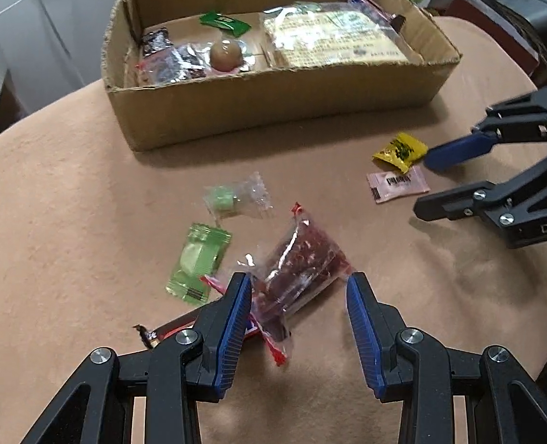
The depth of the spot at pixel (198, 18) is 23 cm.
The z-distance from the camera to the spot at pixel (401, 227) is 18 cm.
The range from the camera to the spot at pixel (189, 35) is 22 cm.
Between the spot at pixel (436, 351) and the spot at pixel (375, 424), the one more in the foreground is the spot at pixel (436, 351).
Looking at the spot at pixel (306, 265) and the spot at pixel (409, 248), the one further back is the spot at pixel (409, 248).
